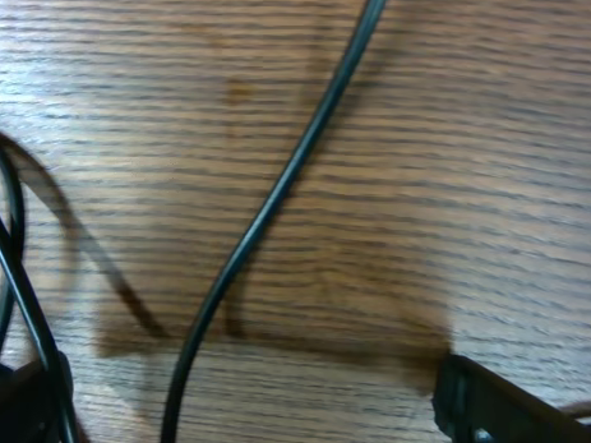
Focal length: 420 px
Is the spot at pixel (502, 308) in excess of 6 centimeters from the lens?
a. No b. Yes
b
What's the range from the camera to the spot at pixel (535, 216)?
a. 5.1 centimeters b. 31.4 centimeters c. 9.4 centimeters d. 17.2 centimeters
c
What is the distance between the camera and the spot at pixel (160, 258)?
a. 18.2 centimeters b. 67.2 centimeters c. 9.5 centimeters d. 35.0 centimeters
c
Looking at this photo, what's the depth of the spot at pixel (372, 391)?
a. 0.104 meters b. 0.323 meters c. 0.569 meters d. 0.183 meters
a
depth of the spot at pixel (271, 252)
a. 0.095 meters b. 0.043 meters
a
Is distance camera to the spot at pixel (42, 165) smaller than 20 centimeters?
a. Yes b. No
a
